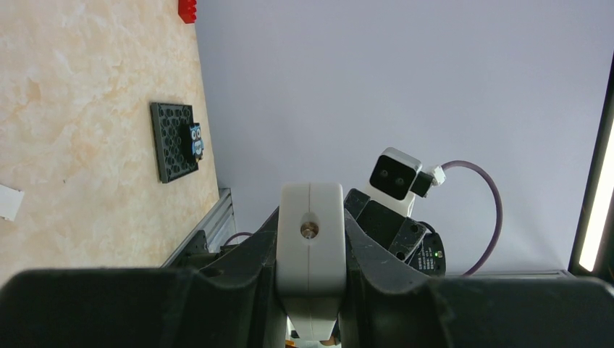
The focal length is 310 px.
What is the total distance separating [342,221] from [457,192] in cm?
81.8

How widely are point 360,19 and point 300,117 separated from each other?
26.0 centimetres

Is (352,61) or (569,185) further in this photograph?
(569,185)

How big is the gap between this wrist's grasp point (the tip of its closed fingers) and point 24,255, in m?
0.292

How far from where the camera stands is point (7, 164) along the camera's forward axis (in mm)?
265

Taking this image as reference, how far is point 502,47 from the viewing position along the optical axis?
0.706 metres

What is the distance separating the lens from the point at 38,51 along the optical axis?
11.71 inches

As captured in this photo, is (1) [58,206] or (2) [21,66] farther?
(1) [58,206]

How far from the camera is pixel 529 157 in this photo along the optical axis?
2.569 ft

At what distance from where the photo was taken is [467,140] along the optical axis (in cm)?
77.6

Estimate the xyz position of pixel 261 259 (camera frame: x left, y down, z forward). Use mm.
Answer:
(14, 23, 85)

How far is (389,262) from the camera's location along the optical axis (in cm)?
8.3

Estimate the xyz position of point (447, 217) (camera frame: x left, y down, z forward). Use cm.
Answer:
(-36.5, 11.8, 84.3)

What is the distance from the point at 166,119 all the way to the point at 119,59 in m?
0.119

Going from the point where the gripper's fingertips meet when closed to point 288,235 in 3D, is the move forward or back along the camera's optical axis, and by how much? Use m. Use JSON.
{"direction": "back", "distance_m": 0.059}

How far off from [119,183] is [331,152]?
50.0 centimetres

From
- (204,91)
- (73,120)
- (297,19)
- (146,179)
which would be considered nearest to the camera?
(73,120)

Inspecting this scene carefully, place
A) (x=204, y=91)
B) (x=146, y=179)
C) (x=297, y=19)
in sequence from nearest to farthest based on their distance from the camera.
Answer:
(x=146, y=179)
(x=297, y=19)
(x=204, y=91)

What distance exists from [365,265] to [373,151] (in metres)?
0.733

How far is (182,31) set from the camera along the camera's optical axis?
0.603m

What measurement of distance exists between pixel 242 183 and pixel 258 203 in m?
0.069

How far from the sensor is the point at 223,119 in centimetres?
78.1

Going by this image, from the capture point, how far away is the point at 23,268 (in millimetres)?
275

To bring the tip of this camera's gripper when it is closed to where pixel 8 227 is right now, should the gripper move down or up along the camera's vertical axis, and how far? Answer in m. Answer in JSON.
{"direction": "down", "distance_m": 0.026}

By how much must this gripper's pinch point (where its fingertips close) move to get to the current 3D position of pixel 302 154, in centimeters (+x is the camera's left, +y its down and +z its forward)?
(2.5, -7.0, 65.5)

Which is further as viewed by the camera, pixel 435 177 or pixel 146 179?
pixel 146 179

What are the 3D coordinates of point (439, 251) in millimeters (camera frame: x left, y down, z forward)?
(-149, 90, 363)
